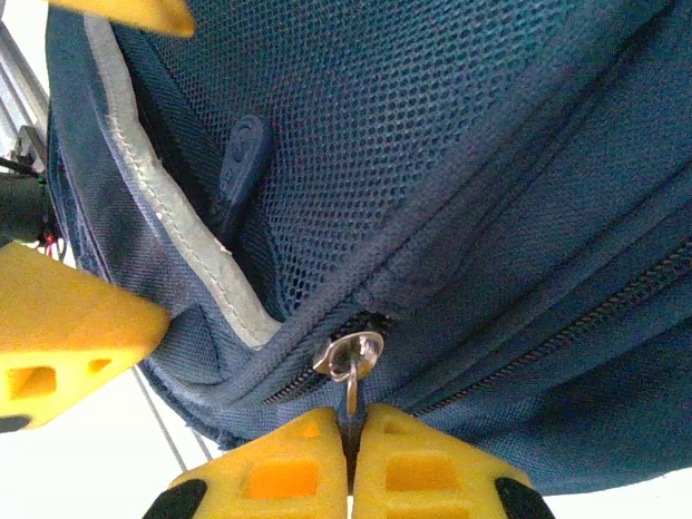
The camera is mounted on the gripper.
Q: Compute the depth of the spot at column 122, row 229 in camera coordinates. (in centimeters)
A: I'd say 13.0cm.
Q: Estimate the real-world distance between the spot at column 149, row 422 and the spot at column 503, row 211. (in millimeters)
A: Somewhere around 323mm.
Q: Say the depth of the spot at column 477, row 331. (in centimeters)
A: 8.7cm.
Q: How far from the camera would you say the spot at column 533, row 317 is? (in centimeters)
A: The depth is 8.3cm.
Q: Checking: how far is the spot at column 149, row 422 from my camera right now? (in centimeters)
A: The depth is 31.7cm.
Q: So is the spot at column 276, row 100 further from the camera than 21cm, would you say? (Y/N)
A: N.
